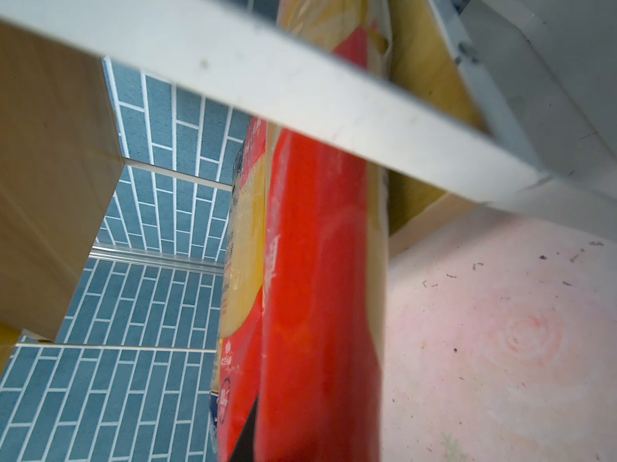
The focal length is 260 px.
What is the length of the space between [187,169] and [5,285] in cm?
38.8

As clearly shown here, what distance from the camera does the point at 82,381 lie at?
587mm

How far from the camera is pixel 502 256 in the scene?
210 millimetres

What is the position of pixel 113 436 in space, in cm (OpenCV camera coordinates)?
(-45.0, 44.4, 56.5)

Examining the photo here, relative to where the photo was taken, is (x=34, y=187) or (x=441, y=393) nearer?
(x=34, y=187)

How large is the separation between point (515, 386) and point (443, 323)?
0.218ft

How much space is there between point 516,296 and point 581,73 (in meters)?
0.149

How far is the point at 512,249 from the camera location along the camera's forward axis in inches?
8.03

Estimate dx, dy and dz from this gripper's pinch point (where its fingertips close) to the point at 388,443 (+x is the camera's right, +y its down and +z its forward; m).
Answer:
(0.089, 0.159, 0.182)

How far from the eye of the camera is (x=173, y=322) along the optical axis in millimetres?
727

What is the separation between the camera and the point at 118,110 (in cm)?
40.6

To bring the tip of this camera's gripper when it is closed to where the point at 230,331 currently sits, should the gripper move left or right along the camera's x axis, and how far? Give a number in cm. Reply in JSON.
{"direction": "left", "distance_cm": 4.4}

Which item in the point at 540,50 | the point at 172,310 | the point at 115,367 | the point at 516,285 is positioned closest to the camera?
the point at 516,285

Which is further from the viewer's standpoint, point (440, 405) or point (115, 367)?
point (115, 367)

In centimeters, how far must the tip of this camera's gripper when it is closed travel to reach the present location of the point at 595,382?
17.8

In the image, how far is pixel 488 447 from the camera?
190mm

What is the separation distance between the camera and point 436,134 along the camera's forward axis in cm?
4.9

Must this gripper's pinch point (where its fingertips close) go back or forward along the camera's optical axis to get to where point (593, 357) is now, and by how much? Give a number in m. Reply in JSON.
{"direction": "forward", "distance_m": 0.061}

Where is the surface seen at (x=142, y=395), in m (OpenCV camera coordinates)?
(-0.416, 0.388, 0.622)

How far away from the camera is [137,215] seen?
62.8 cm

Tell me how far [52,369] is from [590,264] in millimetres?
920

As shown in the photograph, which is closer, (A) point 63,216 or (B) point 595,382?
(B) point 595,382

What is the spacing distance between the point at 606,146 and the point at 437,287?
0.145 metres

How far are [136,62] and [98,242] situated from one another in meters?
0.888

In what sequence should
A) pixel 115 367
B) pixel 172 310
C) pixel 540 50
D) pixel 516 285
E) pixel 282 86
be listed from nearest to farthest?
pixel 282 86
pixel 516 285
pixel 540 50
pixel 115 367
pixel 172 310

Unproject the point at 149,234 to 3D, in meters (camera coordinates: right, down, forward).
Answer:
(-0.439, 0.010, 0.698)

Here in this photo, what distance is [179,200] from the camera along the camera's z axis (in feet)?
1.929
